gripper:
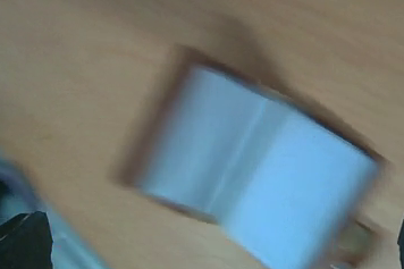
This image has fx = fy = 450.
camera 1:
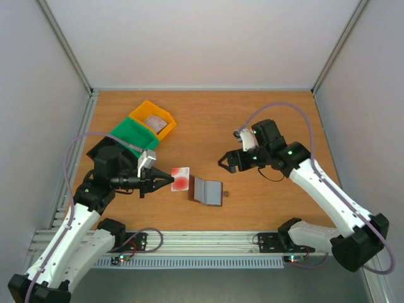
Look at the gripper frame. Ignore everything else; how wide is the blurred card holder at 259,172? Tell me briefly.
130 millimetres, roughly.
